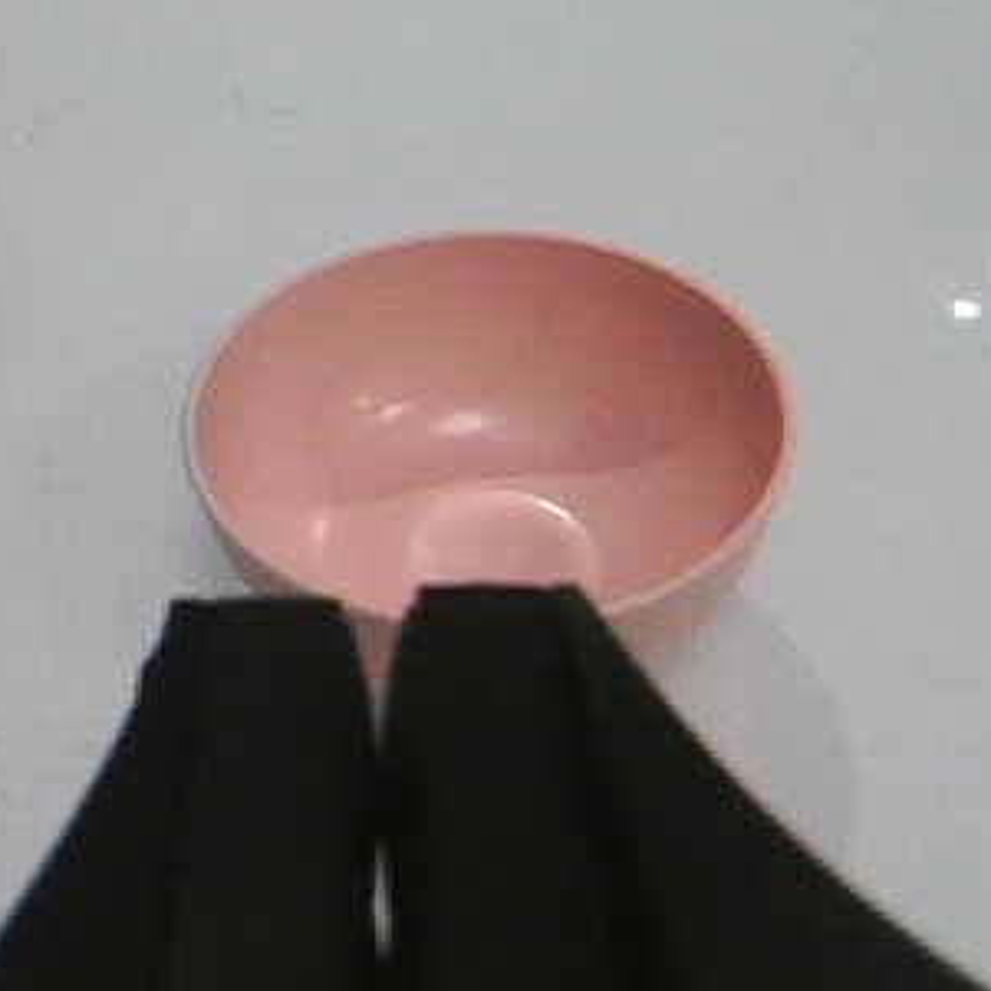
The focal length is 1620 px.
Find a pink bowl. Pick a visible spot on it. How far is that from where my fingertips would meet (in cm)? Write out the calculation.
Where the fingertips would meet: at (382, 716), depth ≈ 11.7 cm
Pink bowl: at (449, 406), depth ≈ 41.6 cm
Ahead = object depth − fingertip depth = 41.6 − 11.7 = 29.9 cm
Right of the fingertips ≈ 2.5 cm
Down from the fingertips ≈ 0.3 cm
Straight-line distance = √(ahead² + right² + down²) = √(29.9² + 2.5² + 0.3²) = 30.0 cm
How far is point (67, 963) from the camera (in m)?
0.075
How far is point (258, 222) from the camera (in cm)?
53.0
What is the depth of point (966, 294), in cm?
47.4
